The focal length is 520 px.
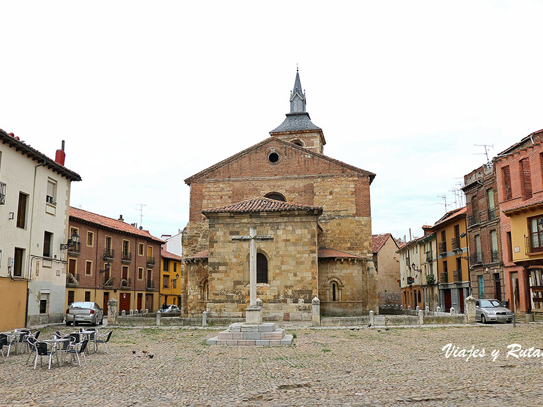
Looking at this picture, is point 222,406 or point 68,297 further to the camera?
point 68,297

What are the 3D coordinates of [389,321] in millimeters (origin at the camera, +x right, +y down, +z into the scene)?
(5354, 5354, 23300)

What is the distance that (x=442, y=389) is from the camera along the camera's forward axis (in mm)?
8345

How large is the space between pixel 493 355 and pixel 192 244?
2300 cm

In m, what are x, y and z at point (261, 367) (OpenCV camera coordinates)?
(-0.22, 3.50, 11.03)

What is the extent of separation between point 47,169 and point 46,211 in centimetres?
193

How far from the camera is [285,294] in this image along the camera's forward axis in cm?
2539

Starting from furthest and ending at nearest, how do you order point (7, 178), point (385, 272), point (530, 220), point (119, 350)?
point (385, 272), point (530, 220), point (7, 178), point (119, 350)

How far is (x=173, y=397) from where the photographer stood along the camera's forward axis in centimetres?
813

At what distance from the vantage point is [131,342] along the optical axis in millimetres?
16622

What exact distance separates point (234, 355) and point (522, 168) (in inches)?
836

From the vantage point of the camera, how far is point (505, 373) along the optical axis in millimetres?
9620

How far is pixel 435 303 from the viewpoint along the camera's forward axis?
4179 centimetres

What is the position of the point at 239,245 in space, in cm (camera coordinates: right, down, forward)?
(-163, 212, 2595)

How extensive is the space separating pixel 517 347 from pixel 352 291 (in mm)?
15707

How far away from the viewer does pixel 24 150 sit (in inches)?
825

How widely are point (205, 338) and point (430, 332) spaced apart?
8.25 metres

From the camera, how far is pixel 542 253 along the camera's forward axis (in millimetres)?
22991

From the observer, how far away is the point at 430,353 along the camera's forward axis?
1304 cm

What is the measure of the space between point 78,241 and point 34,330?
14889mm

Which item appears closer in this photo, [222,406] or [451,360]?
[222,406]

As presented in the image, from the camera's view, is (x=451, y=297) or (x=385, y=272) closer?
(x=451, y=297)

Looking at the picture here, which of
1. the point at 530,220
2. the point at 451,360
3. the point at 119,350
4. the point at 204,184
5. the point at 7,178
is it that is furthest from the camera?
the point at 204,184
